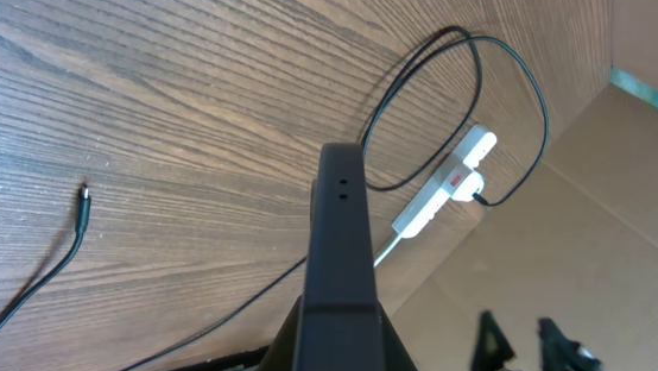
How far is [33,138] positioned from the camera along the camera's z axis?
0.228 meters

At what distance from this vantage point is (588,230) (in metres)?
0.773

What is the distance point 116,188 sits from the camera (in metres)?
0.282

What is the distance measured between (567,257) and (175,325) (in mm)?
758

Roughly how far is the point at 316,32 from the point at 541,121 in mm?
580

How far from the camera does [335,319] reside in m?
0.071

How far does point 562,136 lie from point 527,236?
234 mm

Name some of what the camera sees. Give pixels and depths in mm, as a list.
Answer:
- cardboard wall (630, 238): 729 mm

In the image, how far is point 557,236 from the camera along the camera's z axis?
2.646 feet

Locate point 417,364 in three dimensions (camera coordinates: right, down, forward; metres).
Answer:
(0.219, 0.441, 0.948)

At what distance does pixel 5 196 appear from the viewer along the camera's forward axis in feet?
0.791

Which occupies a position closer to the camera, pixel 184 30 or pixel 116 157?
pixel 184 30

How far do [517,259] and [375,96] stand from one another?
651 mm

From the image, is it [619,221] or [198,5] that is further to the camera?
[619,221]

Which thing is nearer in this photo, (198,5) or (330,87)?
(198,5)

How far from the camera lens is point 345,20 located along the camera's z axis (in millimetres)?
296

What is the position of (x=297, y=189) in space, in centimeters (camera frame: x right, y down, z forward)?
(-3.3, 0.4, 40.8)

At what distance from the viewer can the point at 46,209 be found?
0.860ft
